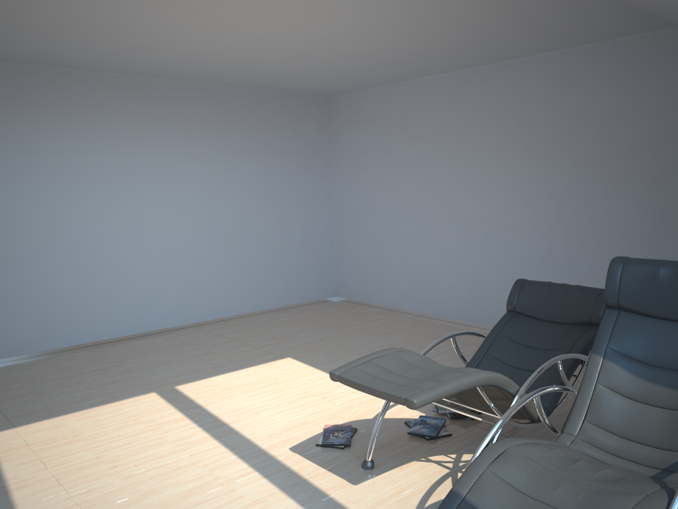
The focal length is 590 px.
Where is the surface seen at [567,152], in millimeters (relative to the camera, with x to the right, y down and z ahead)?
(2254, -1001, 5785)

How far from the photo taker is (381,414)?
355cm

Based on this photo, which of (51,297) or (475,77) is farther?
(475,77)

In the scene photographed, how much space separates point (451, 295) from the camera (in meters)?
7.05

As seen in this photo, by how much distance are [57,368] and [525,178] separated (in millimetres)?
5040

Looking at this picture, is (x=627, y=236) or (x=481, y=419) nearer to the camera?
(x=481, y=419)

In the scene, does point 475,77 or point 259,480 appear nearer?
point 259,480

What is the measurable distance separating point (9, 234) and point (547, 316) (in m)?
5.06

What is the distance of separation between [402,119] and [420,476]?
4.99m

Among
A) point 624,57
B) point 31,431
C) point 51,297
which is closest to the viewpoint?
point 31,431

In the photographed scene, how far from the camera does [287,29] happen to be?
4.76 m

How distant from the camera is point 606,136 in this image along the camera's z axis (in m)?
5.49

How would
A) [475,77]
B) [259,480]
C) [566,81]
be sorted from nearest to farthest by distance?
[259,480], [566,81], [475,77]

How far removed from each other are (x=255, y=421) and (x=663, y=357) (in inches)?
105

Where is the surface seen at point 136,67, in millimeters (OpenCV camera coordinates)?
(-2099, -1935, 6074)

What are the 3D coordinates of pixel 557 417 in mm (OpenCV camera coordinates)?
(1554, 1158, 4182)

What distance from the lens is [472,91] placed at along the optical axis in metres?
6.55

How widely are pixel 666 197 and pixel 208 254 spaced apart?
499 centimetres

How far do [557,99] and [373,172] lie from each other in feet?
8.82

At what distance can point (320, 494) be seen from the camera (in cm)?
321

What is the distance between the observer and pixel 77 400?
4745mm

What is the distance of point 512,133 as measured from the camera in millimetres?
6227

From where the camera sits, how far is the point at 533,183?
6.10m
